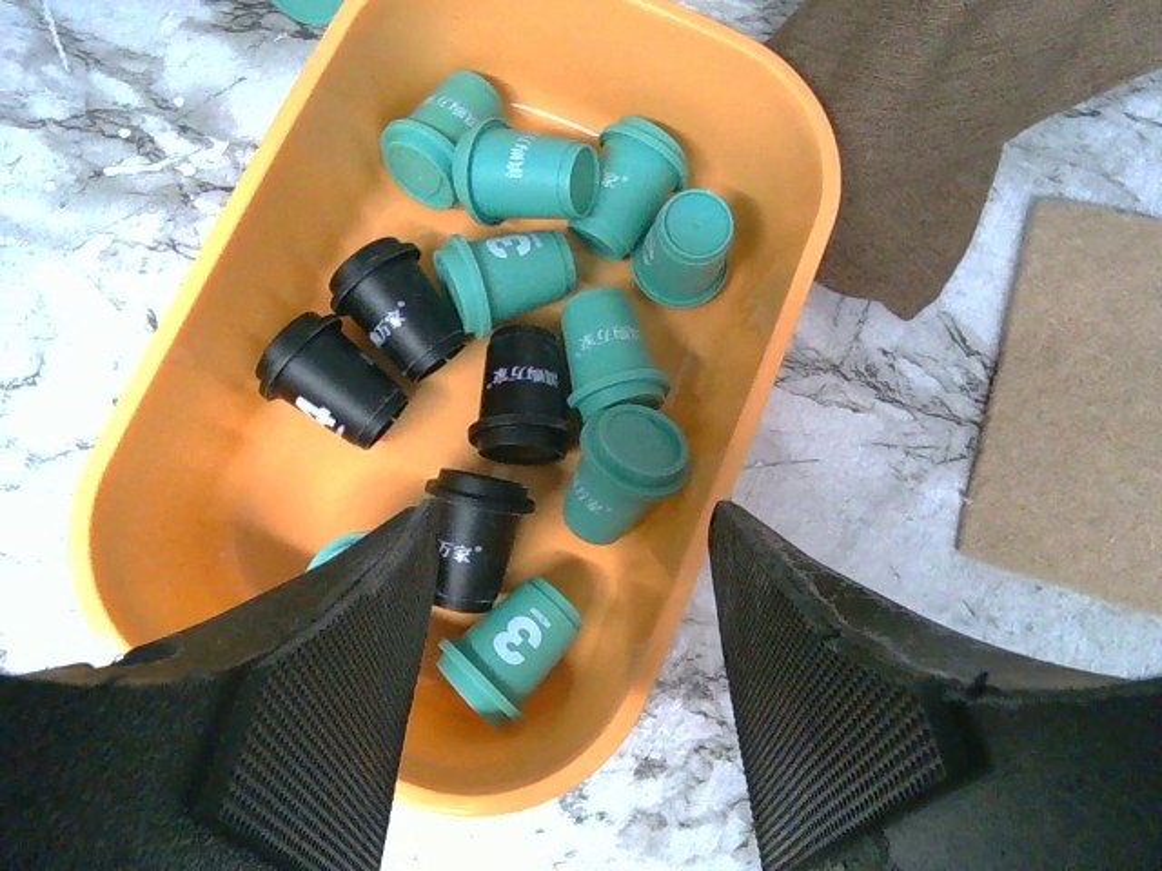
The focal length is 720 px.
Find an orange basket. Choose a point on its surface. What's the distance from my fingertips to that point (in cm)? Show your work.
Where the fingertips would meet: at (557, 526), depth ≈ 14.9 cm
Orange basket: at (211, 490), depth ≈ 24.0 cm
Forward = object depth − fingertip depth = 24.0 − 14.9 = 9.1 cm
Right of the fingertips ≈ -12.1 cm
Down from the fingertips ≈ -0.1 cm
Total distance = √(forward² + right² + down²) = √(9.1² + (-12.1)² + (-0.1)²) = 15.1 cm
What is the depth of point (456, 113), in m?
0.25
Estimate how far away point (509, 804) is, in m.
0.18
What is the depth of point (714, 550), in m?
0.14
